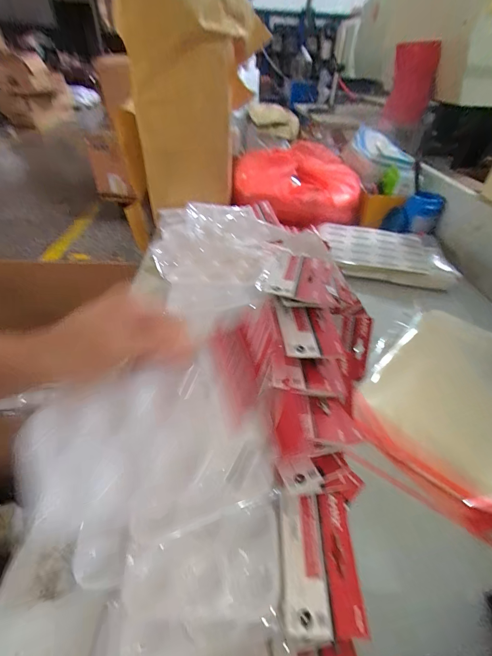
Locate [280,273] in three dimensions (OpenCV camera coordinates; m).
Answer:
(0.042, -0.066, 0.363)

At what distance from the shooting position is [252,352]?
19.4 cm

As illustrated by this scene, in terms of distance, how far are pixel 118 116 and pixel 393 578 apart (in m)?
0.956

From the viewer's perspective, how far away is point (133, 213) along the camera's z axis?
874 millimetres

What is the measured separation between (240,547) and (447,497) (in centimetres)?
24.9

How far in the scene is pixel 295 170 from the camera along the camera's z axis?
0.824m

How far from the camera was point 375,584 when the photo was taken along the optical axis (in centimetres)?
28.2

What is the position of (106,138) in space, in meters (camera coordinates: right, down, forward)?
(-0.867, -1.180, 1.862)

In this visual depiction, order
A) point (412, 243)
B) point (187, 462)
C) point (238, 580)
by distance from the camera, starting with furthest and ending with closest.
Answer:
point (412, 243)
point (238, 580)
point (187, 462)

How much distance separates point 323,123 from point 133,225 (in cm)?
196.3

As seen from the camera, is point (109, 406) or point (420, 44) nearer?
point (109, 406)

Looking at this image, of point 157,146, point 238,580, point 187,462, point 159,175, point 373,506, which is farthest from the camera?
point 159,175

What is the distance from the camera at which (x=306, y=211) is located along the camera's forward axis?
0.805 meters

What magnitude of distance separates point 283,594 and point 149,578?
107 millimetres

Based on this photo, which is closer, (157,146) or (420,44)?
(157,146)

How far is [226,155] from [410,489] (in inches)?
35.14

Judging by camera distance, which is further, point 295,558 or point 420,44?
point 420,44

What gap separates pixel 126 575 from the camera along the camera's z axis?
0.240 metres

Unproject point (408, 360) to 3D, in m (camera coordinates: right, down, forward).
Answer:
(0.270, 0.054, 0.496)

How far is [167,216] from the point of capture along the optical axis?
2.414 feet

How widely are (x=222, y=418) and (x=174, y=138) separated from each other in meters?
0.896

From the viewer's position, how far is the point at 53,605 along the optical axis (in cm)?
26.6

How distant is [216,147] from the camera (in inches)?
33.63
